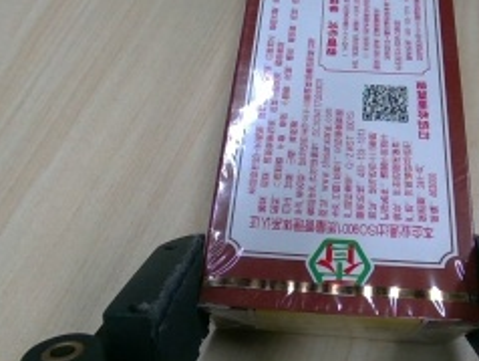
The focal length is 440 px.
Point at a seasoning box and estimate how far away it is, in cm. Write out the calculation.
Location: (341, 230)
Endpoints: (220, 168), (467, 168)
Span in the image = 467 - 220 = 247 px
Actual span: about 5.1 cm
Depth = focal length * actual span / span in the image = 440 * 5.1 / 247 = 9.1 cm
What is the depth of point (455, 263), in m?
0.083
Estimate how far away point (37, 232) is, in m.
0.127
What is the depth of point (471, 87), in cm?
14.1
